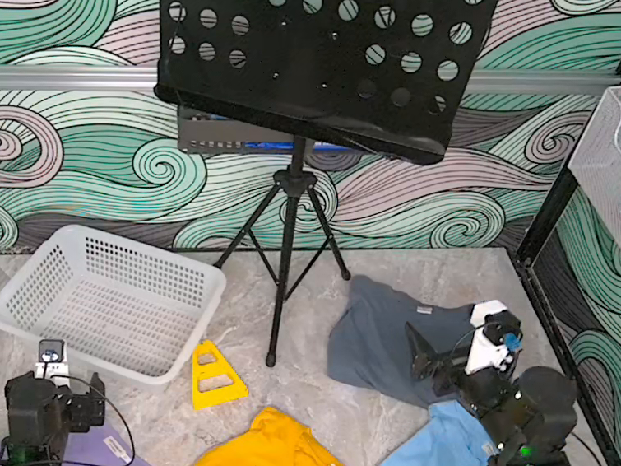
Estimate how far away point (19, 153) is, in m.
1.105
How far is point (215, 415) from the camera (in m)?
0.995
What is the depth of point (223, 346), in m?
1.086
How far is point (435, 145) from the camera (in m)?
0.767
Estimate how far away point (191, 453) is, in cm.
95.3
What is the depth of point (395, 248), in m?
1.275
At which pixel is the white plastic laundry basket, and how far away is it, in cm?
(135, 312), 112.5 cm
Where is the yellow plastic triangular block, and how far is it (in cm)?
(215, 383), 103.7 cm
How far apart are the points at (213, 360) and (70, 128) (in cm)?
48.4
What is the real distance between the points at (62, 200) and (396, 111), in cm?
69.2
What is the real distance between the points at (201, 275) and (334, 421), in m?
0.342
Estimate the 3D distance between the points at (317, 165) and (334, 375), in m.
0.397
